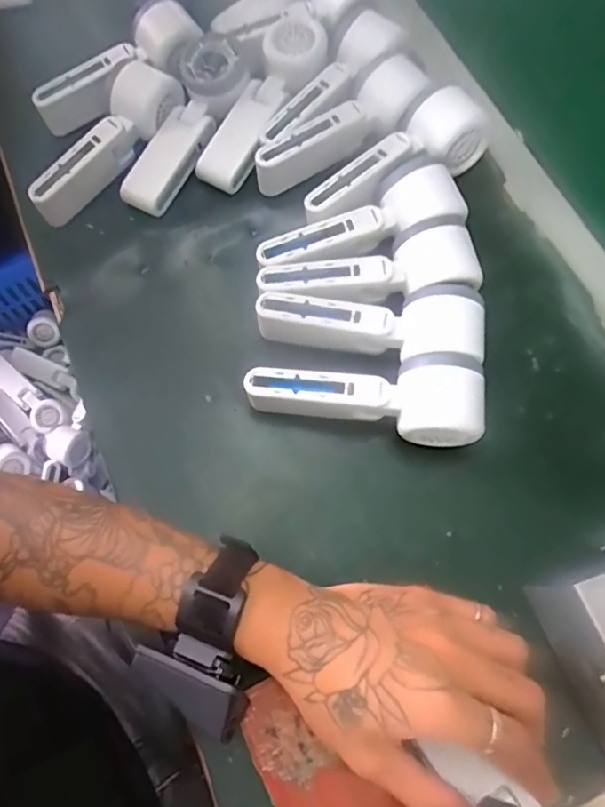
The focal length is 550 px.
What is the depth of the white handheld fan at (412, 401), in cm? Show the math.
Endpoints: (250, 404), (484, 404)
True span: about 16.7 cm
Span in pixels = 484 - 250 = 234 px
Depth = focal length * true span / span in pixels = 550 * 16.7 / 234 = 39.3 cm
